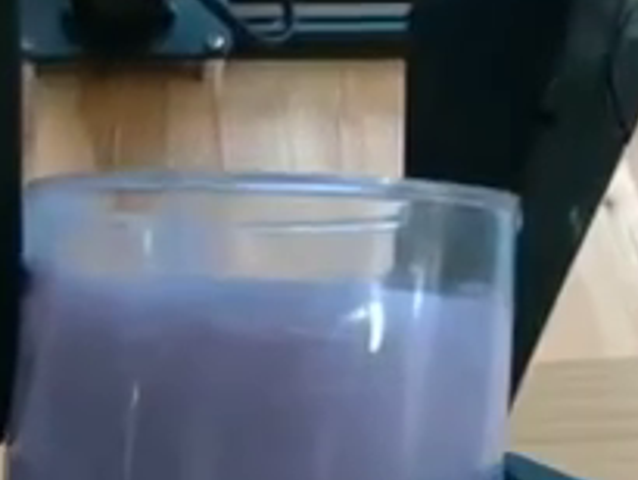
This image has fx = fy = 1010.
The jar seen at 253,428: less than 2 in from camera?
no
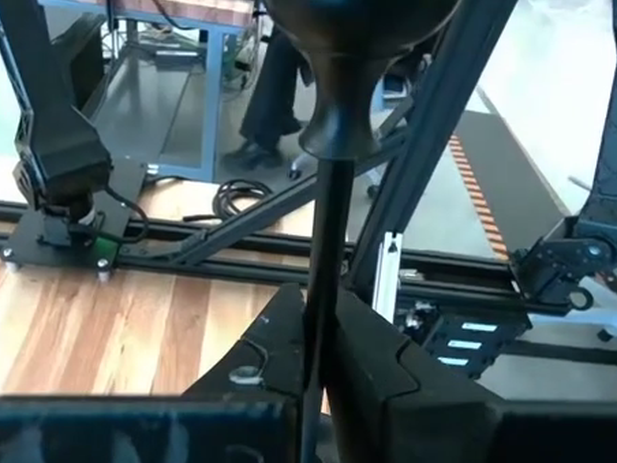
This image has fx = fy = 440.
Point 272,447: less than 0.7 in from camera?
no
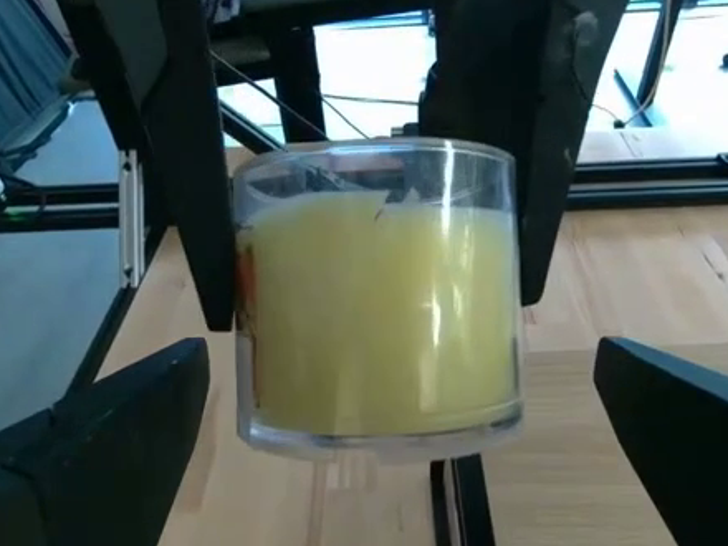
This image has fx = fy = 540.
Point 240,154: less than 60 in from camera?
yes
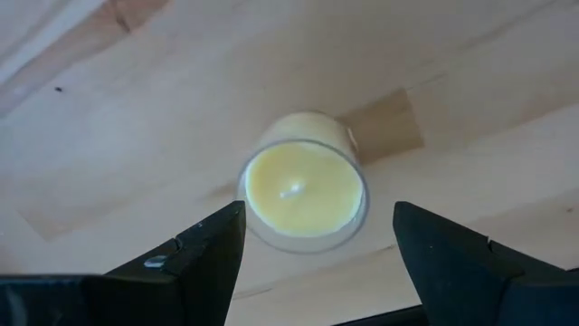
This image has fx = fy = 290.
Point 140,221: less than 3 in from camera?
no
